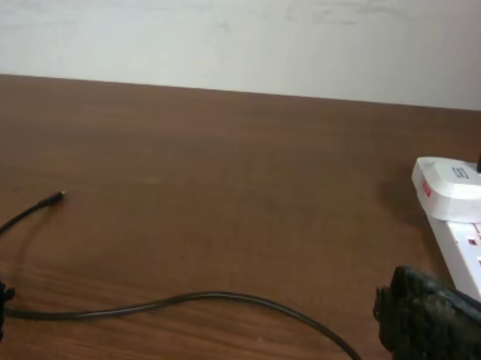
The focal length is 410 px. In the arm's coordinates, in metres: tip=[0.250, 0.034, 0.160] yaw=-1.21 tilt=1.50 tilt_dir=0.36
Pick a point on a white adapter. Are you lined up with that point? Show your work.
White adapter: pixel (462, 186)
Spot straight below the gripper: below the image
Offset right in the image ≈ 0.209 m
Offset up in the image ≈ 0.194 m
Image right, in the arm's axes = (cos(yaw), sin(yaw)) = (cos(-1.21), sin(-1.21)) = (0.353, -0.936)
Image up, in the arm's axes = (-sin(yaw), cos(yaw)) = (0.936, 0.353)
Move = offset right * image right + offset up * image up = 0.209 * (0.353, -0.936) + 0.194 * (0.936, 0.353) = (0.255, -0.127) m
Goal = tip + move = (0.250, 0.034) + (0.255, -0.127) = (0.505, -0.093) m
Distance to move = sqrt(0.255^2 + (-0.127)^2) = 0.285 m
Lined up (within 0.02 m)? 0.285 >= 0.02, so no
